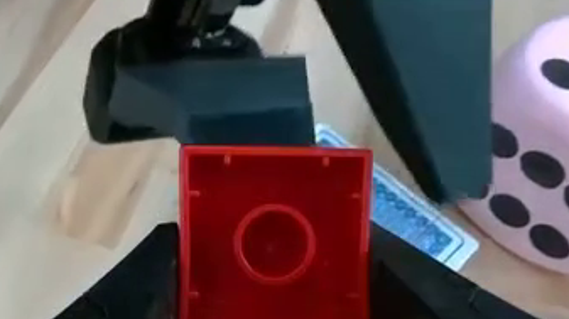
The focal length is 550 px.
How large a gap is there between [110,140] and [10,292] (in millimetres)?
95

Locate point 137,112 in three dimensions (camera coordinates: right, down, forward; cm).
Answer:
(-4.3, -1.4, 15.8)

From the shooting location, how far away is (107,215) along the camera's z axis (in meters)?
0.25

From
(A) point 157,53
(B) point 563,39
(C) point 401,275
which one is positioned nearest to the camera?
(C) point 401,275

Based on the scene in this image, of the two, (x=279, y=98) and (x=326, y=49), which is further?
(x=326, y=49)

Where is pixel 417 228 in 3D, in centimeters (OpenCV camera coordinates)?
(5.5, 2.9, 23.9)

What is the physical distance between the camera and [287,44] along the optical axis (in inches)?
13.24

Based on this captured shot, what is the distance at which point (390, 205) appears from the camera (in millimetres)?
246

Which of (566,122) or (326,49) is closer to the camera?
(566,122)

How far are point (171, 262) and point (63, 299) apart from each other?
16.2cm

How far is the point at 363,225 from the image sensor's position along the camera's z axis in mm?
93

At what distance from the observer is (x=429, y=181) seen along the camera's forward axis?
0.292 feet

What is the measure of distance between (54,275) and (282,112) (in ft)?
0.44

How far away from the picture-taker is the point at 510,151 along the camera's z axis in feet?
0.74

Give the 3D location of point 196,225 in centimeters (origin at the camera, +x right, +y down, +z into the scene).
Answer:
(-1.5, 1.1, 9.1)

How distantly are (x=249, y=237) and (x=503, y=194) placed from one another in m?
0.18

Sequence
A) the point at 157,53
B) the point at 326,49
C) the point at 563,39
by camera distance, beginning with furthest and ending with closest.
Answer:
the point at 326,49 → the point at 563,39 → the point at 157,53

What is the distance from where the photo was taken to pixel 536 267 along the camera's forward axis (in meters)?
0.26

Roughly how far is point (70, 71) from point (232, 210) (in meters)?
0.25

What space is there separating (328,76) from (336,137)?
0.06 meters

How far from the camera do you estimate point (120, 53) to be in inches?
6.26

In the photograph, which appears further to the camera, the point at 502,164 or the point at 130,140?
the point at 502,164

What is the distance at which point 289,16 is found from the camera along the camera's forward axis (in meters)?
0.35
